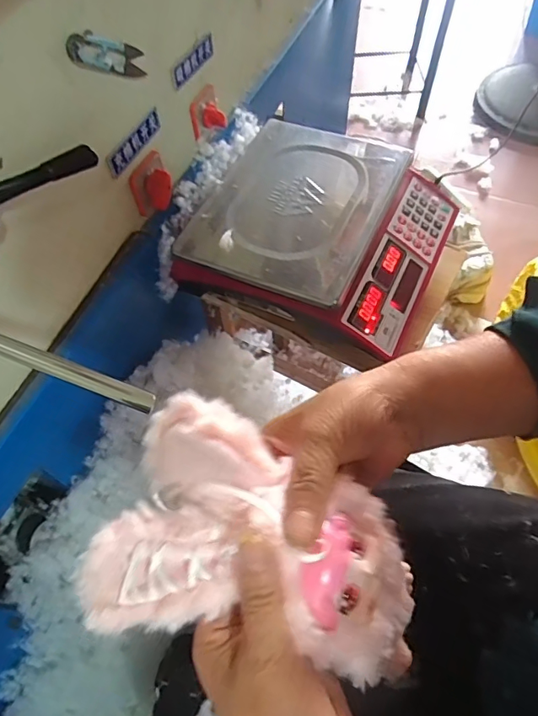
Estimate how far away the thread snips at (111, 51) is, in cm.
47.3
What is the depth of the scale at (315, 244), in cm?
67.6
